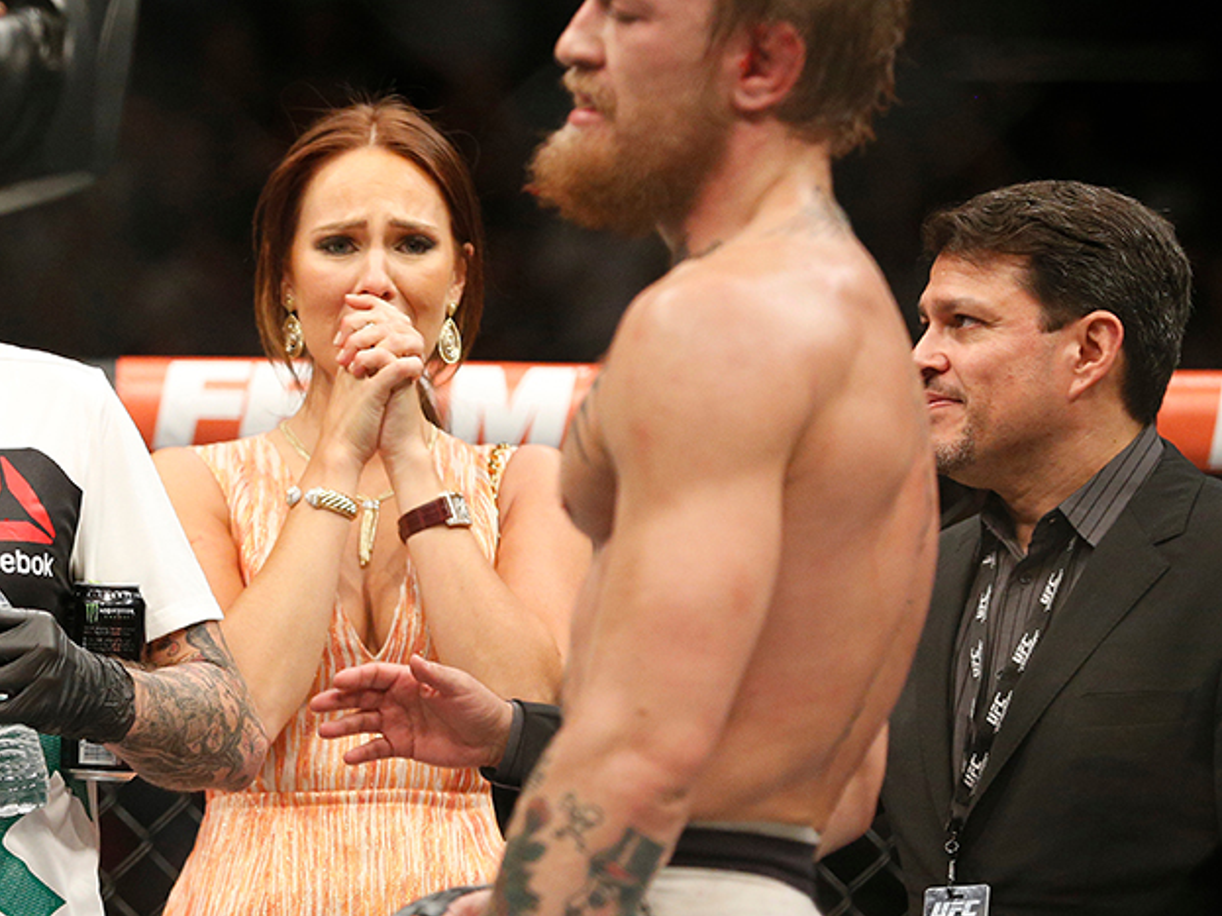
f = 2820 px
**i need the depth for the black glove at (32, 675)
Answer in a sentence.**
The black glove at (32, 675) sits about 6.9 feet away.

**Is it the case that the spot at pixel (732, 101) lies farther from the camera than the spot at pixel (1119, 726)? (Y/N)**
N

**What is the direct line distance between the black glove at (32, 675) and the black energy drink can at (118, 642)? Answer in a sentence.**
It's about 0.6 feet.

**Which sits further from the lens, the black energy drink can or the spot at pixel (977, 326)? Answer in a sentence.**
It would be the spot at pixel (977, 326).

**What distance separates the spot at pixel (385, 193) from the camera? Tell me briefly.**
About 8.4 feet.

